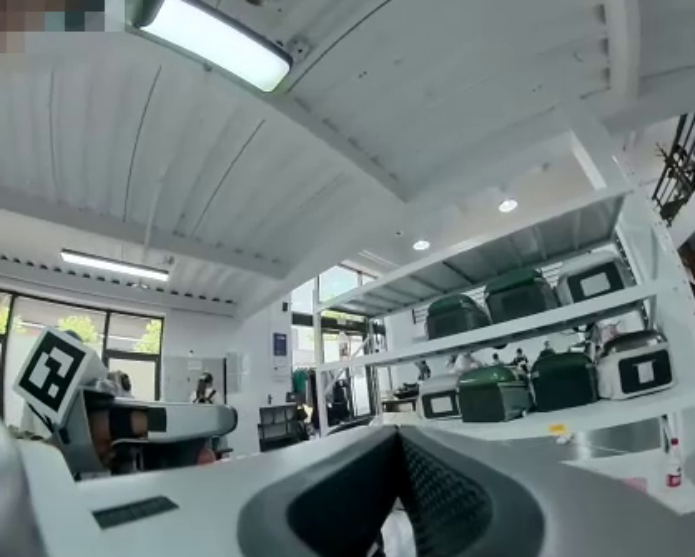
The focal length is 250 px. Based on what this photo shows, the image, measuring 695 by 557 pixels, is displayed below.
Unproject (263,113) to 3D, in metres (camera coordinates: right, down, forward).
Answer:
(-0.496, -0.913, 1.309)

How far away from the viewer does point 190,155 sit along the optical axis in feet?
5.514

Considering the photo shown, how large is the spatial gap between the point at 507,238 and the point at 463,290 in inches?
25.88

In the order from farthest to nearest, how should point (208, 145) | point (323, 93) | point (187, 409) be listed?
point (208, 145)
point (323, 93)
point (187, 409)

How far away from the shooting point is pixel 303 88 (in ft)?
4.356

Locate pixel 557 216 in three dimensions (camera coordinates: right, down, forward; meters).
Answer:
(0.835, -0.278, 0.791)

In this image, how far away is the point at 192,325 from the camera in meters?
3.995

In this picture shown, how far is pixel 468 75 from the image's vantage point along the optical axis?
1173mm

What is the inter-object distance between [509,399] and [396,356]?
1.913 ft

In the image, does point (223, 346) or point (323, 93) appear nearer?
point (323, 93)

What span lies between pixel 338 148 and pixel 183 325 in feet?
12.568

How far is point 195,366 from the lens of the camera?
11.904ft

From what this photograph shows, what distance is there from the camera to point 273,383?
454.5cm

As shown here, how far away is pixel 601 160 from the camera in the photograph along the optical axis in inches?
36.64

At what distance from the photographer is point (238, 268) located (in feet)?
9.762

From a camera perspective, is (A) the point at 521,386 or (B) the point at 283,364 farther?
(B) the point at 283,364

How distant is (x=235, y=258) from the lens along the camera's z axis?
296.3cm

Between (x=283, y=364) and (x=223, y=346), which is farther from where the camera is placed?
(x=283, y=364)

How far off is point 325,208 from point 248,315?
8.835 feet

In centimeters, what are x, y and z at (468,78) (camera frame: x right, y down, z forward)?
(64.4, -122.1, 119.2)

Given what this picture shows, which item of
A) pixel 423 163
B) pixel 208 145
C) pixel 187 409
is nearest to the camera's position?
pixel 187 409

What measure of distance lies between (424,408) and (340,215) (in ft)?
6.185

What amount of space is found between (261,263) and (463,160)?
2524mm
